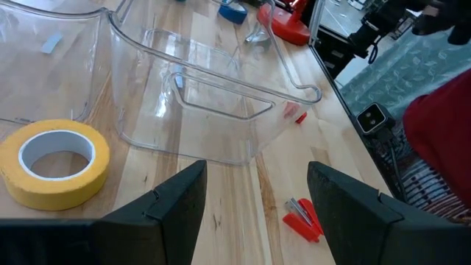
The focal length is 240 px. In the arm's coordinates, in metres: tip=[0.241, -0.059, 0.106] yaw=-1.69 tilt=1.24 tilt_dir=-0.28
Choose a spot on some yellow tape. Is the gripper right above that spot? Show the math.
Yellow tape: pixel (54, 160)
Spot straight below the gripper: below the image
Offset right in the image ~ -0.120 m
Offset up in the image ~ 0.057 m
Image right, in the arm's axes = (cos(yaw), sin(yaw)) = (cos(-1.69), sin(-1.69)) = (-0.119, -0.993)
Image up, in the arm's axes = (-sin(yaw), cos(yaw)) = (0.993, -0.119)
Move = offset right * image right + offset up * image up = -0.120 * (-0.119, -0.993) + 0.057 * (0.993, -0.119) = (0.071, 0.112) m
Target = tip + move = (0.241, -0.059) + (0.071, 0.112) = (0.312, 0.053) m
Distance to move = sqrt(0.071**2 + 0.112**2) = 0.133 m
Lined up (within 0.02 m)? 0.133 >= 0.02, so no
